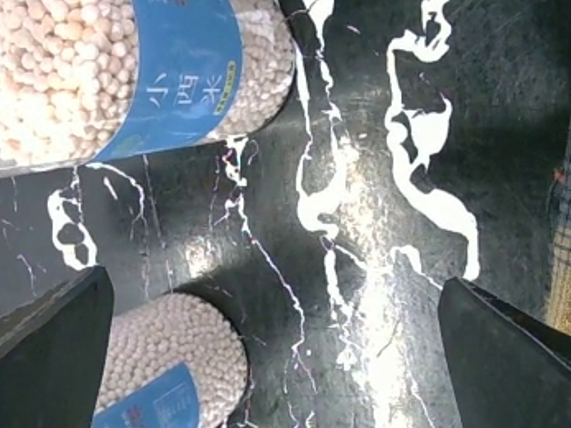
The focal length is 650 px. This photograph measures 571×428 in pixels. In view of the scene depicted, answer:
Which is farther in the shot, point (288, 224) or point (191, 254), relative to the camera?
point (191, 254)

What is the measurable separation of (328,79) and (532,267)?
94 mm

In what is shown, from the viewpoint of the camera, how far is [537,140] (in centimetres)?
20.2

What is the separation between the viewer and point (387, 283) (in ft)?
0.765

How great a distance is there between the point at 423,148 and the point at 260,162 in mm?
63

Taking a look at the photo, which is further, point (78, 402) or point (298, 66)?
point (298, 66)

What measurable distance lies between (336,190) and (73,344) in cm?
13.0

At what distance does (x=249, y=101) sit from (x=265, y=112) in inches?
0.79

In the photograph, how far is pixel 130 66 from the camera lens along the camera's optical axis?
152 millimetres

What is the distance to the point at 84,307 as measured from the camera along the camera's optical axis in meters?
0.131

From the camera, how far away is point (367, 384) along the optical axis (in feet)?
0.802

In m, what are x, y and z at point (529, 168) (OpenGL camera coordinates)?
(0.077, 0.014, -0.204)

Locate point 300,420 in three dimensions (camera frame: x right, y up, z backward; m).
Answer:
(0.006, -0.084, -0.261)

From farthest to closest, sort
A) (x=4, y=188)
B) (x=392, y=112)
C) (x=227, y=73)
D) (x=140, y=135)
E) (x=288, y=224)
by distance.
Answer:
(x=4, y=188)
(x=288, y=224)
(x=392, y=112)
(x=227, y=73)
(x=140, y=135)

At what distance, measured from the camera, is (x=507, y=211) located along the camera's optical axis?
8.25 inches

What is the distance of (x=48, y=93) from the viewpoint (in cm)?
13.3

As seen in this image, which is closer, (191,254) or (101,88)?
(101,88)

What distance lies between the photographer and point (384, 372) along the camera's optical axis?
0.240m

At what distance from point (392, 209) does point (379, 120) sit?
31mm

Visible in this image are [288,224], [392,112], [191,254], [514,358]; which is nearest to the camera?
[514,358]

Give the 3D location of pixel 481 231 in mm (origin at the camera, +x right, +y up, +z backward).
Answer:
(65, -6, -215)

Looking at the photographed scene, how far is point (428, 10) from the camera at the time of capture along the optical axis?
0.208m

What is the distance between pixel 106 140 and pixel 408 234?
11.3 centimetres
